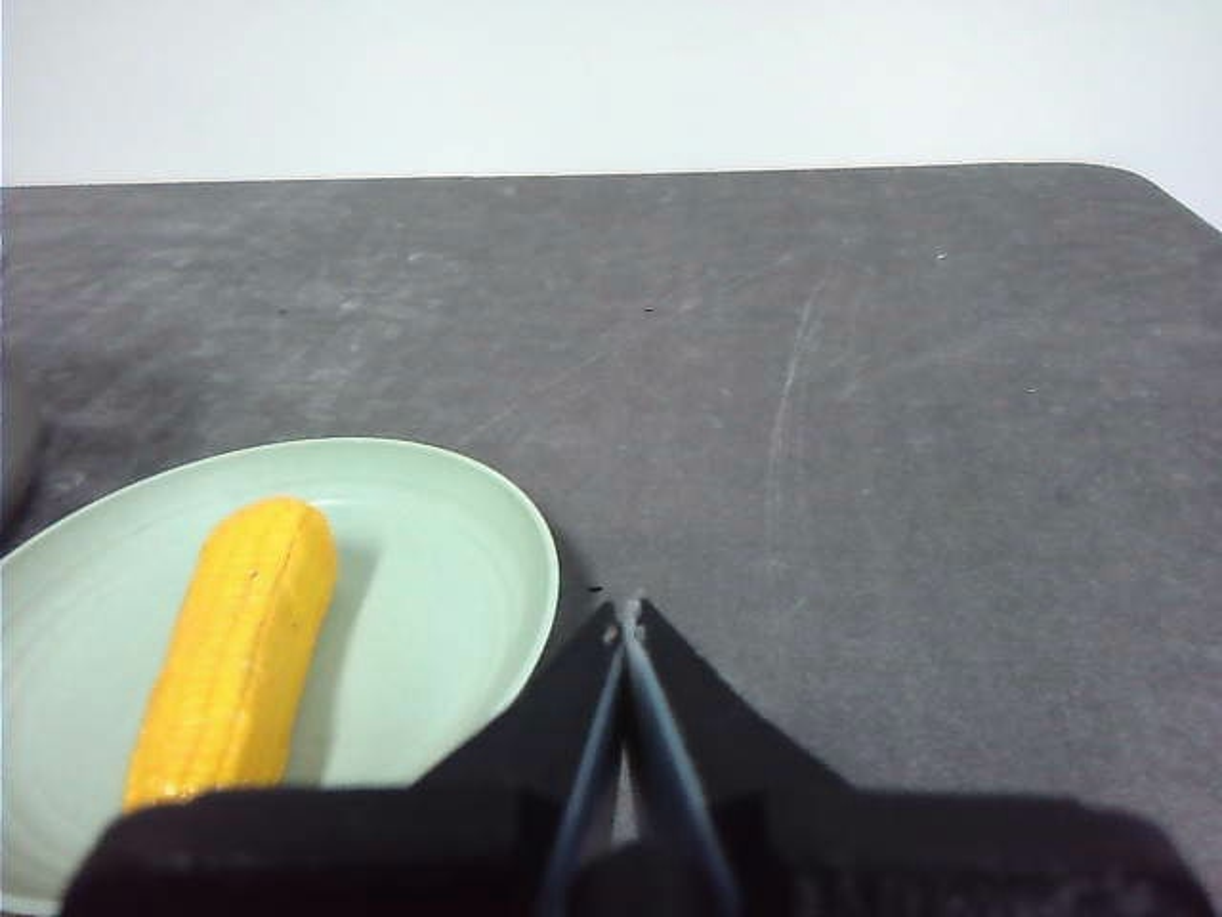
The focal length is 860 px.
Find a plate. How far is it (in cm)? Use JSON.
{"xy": [443, 606], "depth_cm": 30.2}
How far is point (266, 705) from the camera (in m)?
0.238
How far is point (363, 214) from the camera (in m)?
0.681
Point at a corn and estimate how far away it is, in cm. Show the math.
Location: (226, 692)
Opposite edges: (171, 641), (302, 682)
Size in pixels = √((302 − 171)² + (682 − 641)²) = 137 px
Real size ≈ 3.8 cm
Distance = focal length × real size ÷ size in pixels = 860 × 3.8 ÷ 137 = 23.9 cm
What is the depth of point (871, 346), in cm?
45.9
